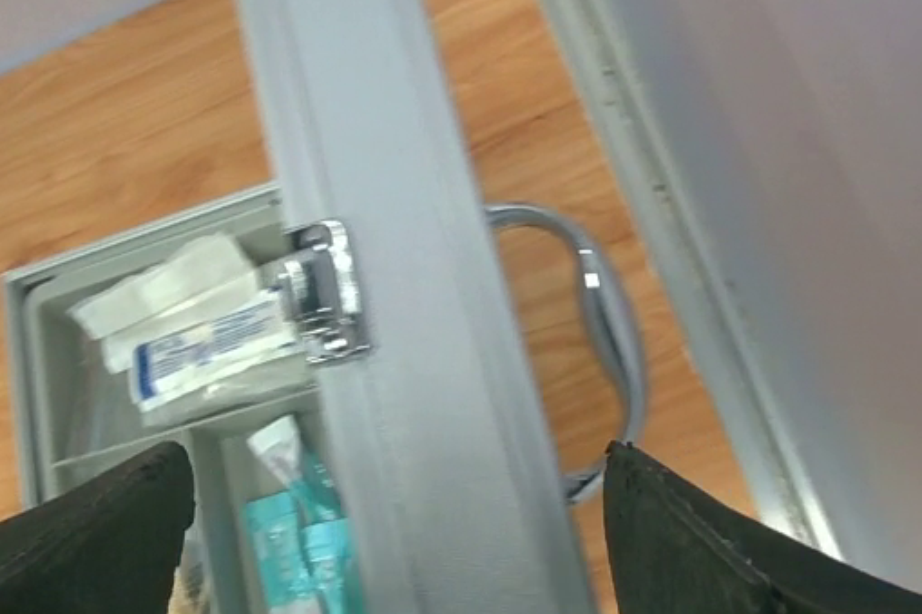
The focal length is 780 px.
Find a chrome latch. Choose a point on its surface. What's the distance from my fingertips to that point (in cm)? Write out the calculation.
Where the fingertips would meet: pixel (388, 462), depth: about 14.9 cm
Chrome latch: pixel (317, 278), depth: about 15.0 cm
Forward = object depth - fingertip depth = 15.0 - 14.9 = 0.1 cm
Right of the fingertips: about -1.4 cm
Down from the fingertips: about -3.5 cm
Distance = sqrt(forward^2 + right^2 + down^2) = sqrt(0.1^2 + (-1.4)^2 + (-3.5)^2) = 3.8 cm
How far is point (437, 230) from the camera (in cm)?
15.3
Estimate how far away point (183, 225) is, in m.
0.353
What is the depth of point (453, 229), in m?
0.153
